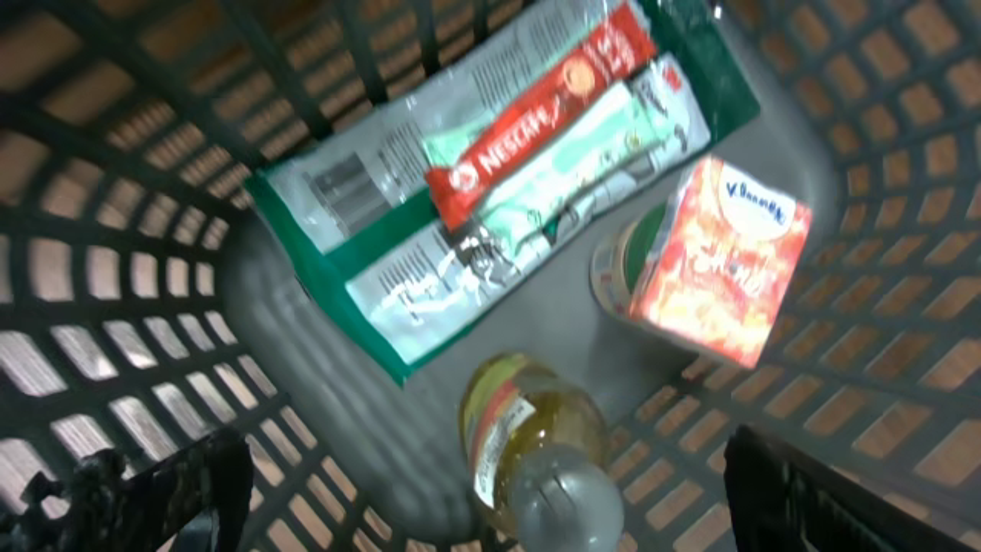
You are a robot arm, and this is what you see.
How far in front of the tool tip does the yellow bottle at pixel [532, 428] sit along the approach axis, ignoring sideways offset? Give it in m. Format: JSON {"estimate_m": 0.057}
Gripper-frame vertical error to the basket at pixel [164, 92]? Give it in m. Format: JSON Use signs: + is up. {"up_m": 0.054}
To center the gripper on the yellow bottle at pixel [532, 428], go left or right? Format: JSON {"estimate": "right"}
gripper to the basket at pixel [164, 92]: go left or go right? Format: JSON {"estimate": "left"}
